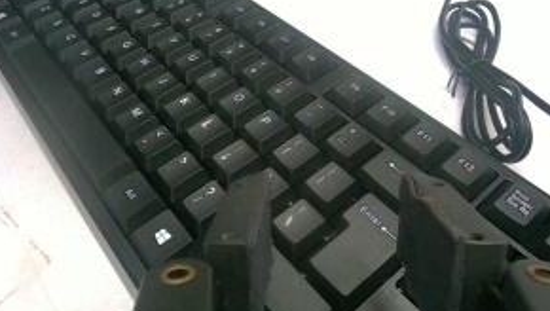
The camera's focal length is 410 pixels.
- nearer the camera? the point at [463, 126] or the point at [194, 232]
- The point at [194, 232].
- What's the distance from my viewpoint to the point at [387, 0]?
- Approximately 262 mm.
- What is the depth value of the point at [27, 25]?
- Approximately 243 mm.
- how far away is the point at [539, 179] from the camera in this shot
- Approximately 168 mm.
